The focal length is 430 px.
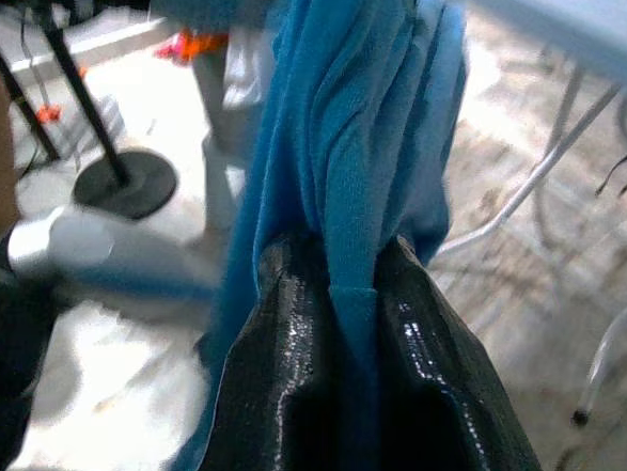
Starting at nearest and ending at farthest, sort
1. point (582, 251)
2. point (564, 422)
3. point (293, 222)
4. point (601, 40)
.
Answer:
point (293, 222) → point (601, 40) → point (564, 422) → point (582, 251)

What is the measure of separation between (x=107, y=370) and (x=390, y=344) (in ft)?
3.576

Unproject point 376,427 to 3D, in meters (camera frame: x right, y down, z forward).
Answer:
(0.009, 0.028, 0.063)

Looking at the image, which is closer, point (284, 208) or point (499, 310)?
point (284, 208)

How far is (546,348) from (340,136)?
1.053 metres

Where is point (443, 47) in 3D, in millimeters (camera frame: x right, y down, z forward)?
(34, -49, 110)

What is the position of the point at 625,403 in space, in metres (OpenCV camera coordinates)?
(0.651, 0.350, 0.891)

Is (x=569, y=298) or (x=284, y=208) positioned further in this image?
(x=569, y=298)

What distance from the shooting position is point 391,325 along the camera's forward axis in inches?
2.41

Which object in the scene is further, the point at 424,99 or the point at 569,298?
the point at 569,298

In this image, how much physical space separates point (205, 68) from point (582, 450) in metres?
1.045

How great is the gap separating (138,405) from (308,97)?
3.336ft

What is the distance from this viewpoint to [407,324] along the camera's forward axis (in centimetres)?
6.0

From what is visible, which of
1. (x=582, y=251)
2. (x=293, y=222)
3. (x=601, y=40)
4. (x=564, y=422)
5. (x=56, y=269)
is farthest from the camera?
(x=582, y=251)

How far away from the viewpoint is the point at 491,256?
3.613 ft

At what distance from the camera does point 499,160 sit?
1320 millimetres

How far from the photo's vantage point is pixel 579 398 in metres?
0.895

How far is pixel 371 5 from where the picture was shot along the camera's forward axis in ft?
0.267

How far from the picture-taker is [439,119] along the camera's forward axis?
0.109 metres

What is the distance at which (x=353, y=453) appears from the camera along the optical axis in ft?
0.207

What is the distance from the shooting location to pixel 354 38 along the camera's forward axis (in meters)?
0.080

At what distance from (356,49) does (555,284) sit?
114.7 centimetres

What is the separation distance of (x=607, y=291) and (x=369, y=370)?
1196 mm
